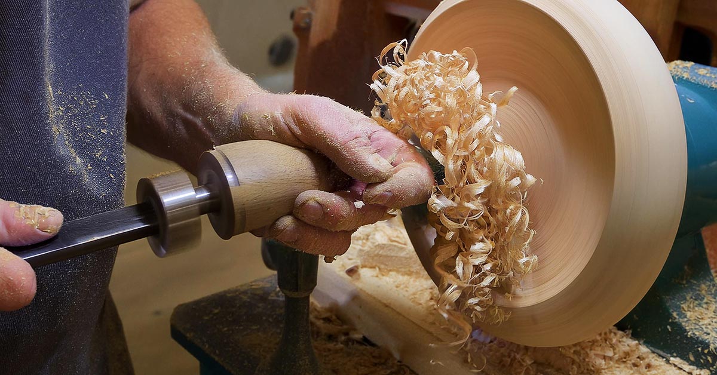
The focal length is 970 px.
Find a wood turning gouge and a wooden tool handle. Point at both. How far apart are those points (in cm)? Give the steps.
Wood turning gouge: pixel (182, 206), depth ≈ 67.9 cm
Wooden tool handle: pixel (259, 182), depth ≈ 70.3 cm
Offset across the image ≈ 5.4 cm
Depth offset = 70.3 - 67.9 = 2.4 cm
Total distance = √(offset across the image² + depth offset²) = √(5.4² + 2.4²) = 5.9 cm
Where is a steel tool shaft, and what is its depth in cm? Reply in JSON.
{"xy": [93, 234], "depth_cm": 66.4}
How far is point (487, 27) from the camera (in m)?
0.817
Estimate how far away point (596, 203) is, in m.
0.752
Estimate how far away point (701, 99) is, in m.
0.909
